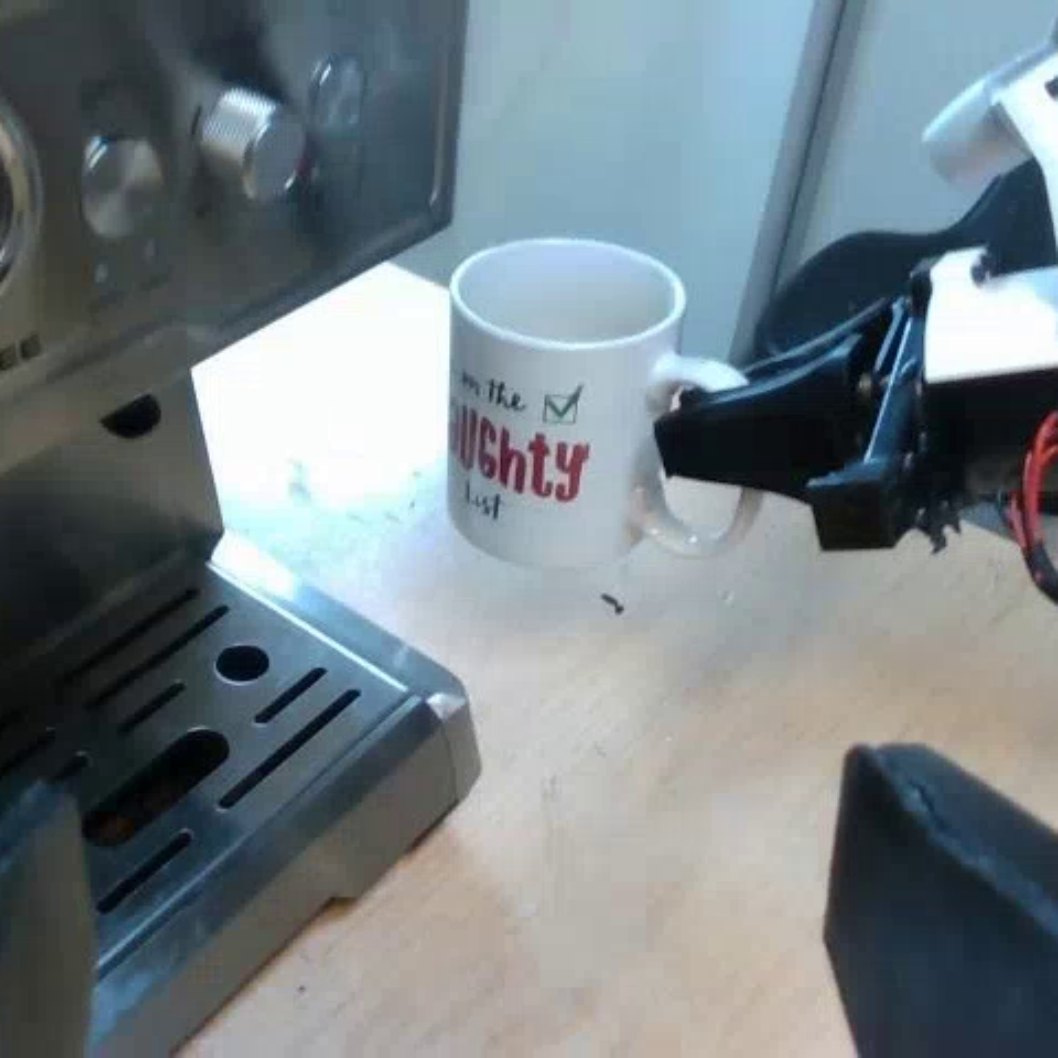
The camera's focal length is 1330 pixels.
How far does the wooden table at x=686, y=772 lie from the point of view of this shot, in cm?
51.0 cm
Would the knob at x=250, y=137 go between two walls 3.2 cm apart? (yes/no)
yes
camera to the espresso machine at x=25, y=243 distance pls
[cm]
24.3 cm
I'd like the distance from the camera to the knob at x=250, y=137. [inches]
10.5 in
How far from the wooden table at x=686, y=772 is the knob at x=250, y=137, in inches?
12.7 in
